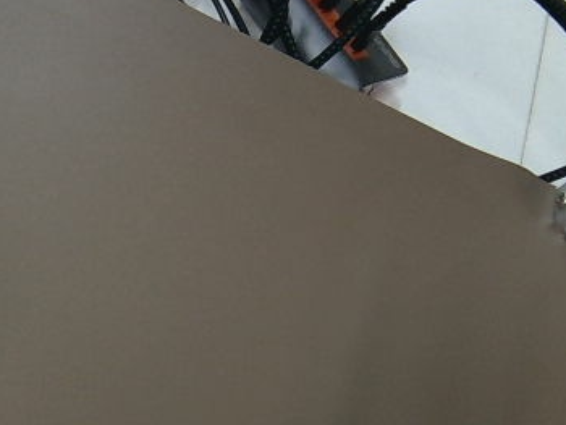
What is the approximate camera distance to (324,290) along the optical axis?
309 mm

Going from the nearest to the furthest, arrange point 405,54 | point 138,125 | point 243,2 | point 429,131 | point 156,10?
point 138,125 < point 156,10 < point 429,131 < point 243,2 < point 405,54

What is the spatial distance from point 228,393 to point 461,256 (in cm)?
12.9

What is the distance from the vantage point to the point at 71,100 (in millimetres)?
305

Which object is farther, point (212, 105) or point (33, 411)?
point (212, 105)

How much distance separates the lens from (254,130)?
331 mm

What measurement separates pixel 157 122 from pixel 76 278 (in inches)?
3.11

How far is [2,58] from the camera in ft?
0.989

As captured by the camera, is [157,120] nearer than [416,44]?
Yes

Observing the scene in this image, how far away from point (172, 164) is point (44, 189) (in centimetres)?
5.3

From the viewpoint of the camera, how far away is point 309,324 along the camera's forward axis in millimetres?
300

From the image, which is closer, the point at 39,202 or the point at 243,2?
the point at 39,202

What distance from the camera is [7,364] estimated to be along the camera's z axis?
0.250m

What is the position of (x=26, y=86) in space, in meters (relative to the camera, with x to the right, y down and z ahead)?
(-0.103, -0.051, 0.300)

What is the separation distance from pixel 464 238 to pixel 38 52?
0.662 ft

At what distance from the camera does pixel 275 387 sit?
28.3 cm

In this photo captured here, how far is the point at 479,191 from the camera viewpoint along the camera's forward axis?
1.183 ft

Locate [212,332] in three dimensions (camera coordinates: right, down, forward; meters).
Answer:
(-0.027, 0.046, 0.283)

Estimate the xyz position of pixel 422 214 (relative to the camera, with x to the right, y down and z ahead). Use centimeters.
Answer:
(6.2, 0.1, 34.4)

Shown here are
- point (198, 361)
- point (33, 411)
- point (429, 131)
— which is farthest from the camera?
point (429, 131)

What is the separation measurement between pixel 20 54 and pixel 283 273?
13.9 centimetres

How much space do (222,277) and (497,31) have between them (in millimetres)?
330

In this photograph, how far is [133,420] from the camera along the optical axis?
25.7cm
